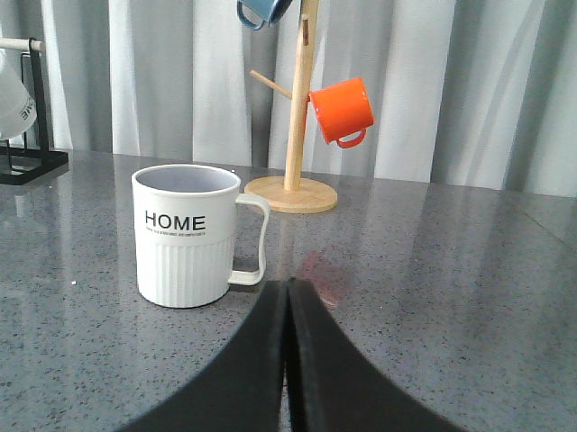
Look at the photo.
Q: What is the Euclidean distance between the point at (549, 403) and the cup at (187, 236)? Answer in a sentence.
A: The estimated distance from the cup at (187, 236) to the point at (549, 403) is 26.2 centimeters.
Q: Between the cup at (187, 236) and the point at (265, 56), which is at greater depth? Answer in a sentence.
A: Ranking the cup at (187, 236) and the point at (265, 56) by depth, the farther comes out as the point at (265, 56).
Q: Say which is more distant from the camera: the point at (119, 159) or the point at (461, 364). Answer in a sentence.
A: Of the point at (119, 159) and the point at (461, 364), the one with the larger depth is the point at (119, 159).
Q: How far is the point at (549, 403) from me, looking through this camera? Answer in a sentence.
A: Along the camera's viewing axis, the point at (549, 403) is 28.2 centimeters out.
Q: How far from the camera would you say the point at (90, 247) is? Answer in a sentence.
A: The camera is separated from the point at (90, 247) by 43.5 centimeters.
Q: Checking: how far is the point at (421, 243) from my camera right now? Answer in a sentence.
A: The point at (421, 243) has a depth from the camera of 51.2 centimeters.
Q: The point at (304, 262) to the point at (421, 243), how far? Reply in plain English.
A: Straight-line distance, the point at (304, 262) to the point at (421, 243): 15.5 centimeters.
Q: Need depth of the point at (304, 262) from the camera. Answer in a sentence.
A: Measured from the camera, the point at (304, 262) is 44.2 centimeters away.
